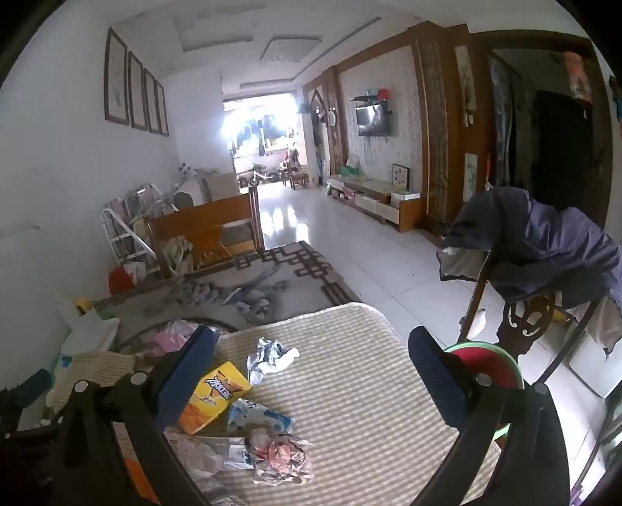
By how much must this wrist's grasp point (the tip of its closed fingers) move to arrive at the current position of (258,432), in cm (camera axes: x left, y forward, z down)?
(6.2, 9.0, 16.0)

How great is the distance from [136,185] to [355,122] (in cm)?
321.9

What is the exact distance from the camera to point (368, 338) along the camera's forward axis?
0.418 meters

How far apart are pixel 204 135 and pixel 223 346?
3536mm

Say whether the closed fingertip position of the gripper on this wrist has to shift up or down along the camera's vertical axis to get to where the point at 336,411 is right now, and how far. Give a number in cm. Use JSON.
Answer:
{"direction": "down", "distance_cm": 18.2}

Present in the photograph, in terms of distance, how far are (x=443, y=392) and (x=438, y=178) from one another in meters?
2.583

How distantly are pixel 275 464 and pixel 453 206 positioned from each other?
99.64 inches

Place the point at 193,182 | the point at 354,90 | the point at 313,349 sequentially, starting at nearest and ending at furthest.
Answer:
1. the point at 313,349
2. the point at 193,182
3. the point at 354,90

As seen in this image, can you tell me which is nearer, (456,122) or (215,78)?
(456,122)

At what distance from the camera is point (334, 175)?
13.415ft

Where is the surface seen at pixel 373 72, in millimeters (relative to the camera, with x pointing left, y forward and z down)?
(-844, 2411, -2565)

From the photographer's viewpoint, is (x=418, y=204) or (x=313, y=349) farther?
(x=418, y=204)

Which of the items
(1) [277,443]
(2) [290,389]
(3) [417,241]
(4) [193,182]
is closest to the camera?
(1) [277,443]

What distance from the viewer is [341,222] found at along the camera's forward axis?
3012 mm

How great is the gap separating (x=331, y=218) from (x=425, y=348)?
3.124 metres

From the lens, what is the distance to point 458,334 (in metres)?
1.230

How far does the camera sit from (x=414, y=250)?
7.172 ft

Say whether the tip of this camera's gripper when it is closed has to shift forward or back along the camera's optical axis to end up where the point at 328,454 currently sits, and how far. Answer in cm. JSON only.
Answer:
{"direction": "forward", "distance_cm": 11.2}

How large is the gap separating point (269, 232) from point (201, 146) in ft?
5.752

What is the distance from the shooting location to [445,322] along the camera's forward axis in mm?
1338

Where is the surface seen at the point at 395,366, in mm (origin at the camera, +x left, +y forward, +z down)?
(-140, 354, 174)

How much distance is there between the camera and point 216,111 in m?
2.827

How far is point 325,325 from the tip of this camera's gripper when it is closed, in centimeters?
34.7

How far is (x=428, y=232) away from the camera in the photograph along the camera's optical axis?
2453 mm

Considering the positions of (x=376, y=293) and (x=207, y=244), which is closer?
(x=207, y=244)

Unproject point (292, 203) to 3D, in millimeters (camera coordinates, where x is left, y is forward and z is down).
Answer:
(320, 4010, -1005)

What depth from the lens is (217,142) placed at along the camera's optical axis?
3109 millimetres
